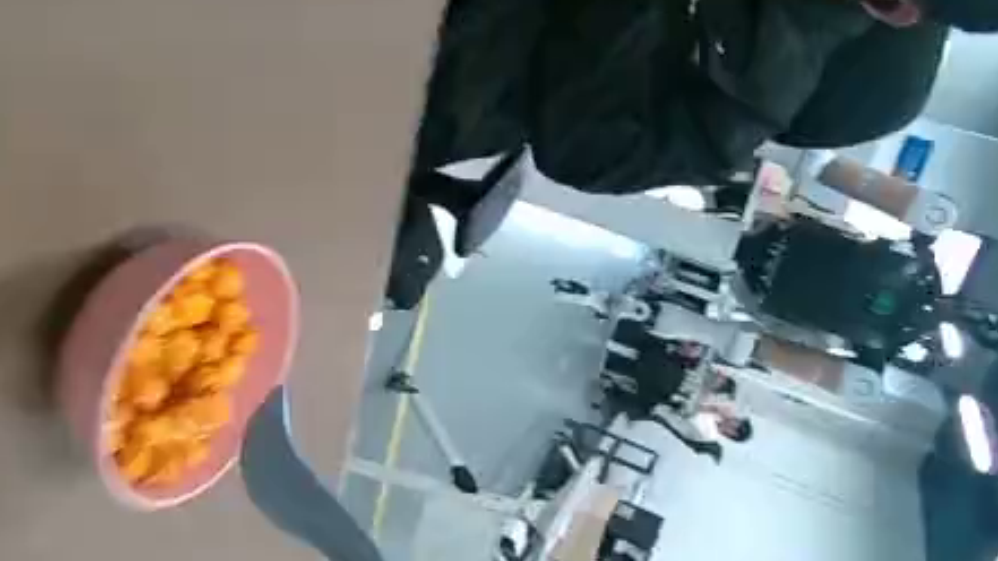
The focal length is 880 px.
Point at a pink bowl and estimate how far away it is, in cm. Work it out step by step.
Location: (175, 369)
Edges: (101, 477), (238, 243)
Apparent size = √((238 - 101)² + (477 - 243)²) = 271 px
Physical size ≈ 12.4 cm
Depth = focal length · physical size / apparent size = 880 · 12.4 / 271 = 40.3 cm
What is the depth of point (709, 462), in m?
7.81
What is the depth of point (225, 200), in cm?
47.6
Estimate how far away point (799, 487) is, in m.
7.69
